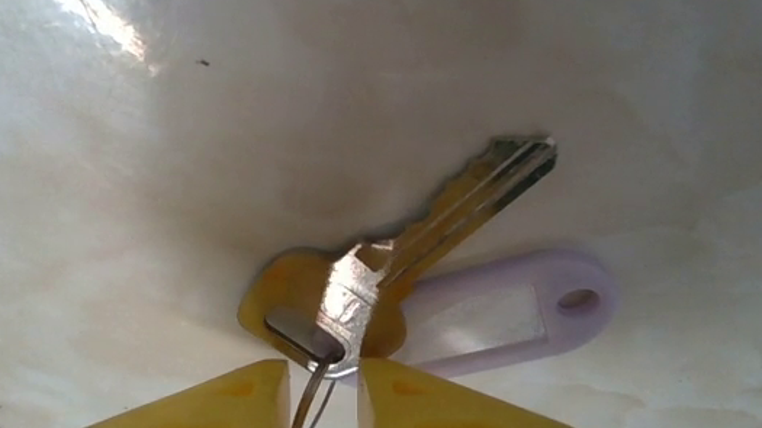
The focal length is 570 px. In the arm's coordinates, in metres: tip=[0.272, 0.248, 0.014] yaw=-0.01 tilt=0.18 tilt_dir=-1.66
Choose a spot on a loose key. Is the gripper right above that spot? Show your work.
Loose key: at (452, 222)
Spot straight below the gripper: (325, 373)
Gap right in the image ≈ 0.018 m
Gap up in the image ≈ 0.030 m
Image right, in the arm's axes = (cos(yaw), sin(yaw)) = (cos(-0.01), sin(-0.01)) = (1.000, -0.010)
Image up, in the arm's axes = (-sin(yaw), cos(yaw)) = (0.010, 1.000)
Move = gap right × image right + gap up × image up = 0.018 × (1.000, -0.010) + 0.030 × (0.010, 1.000) = (0.018, 0.030) m
New position = tip + move = (0.272, 0.248) + (0.018, 0.030) = (0.290, 0.278) m
Length of the move = √(0.018² + 0.030²) = 0.035 m
Lined up (within 0.02 m)? 0.035 ≥ 0.02, so no
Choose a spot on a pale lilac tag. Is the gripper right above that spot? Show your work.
Pale lilac tag: at (510, 309)
Spot straight below the gripper: (325, 373)
Gap right in the image ≈ 0.030 m
Gap up in the image ≈ 0.011 m
Image right, in the arm's axes = (cos(yaw), sin(yaw)) = (cos(-0.01), sin(-0.01)) = (1.000, -0.010)
Image up, in the arm's axes = (-sin(yaw), cos(yaw)) = (0.010, 1.000)
Move = gap right × image right + gap up × image up = 0.030 × (1.000, -0.010) + 0.011 × (0.010, 1.000) = (0.030, 0.011) m
New position = tip + move = (0.272, 0.248) + (0.030, 0.011) = (0.302, 0.259) m
Length of the move = √(0.030² + 0.011²) = 0.032 m
Lined up (within 0.02 m)? 0.032 ≥ 0.02, so no
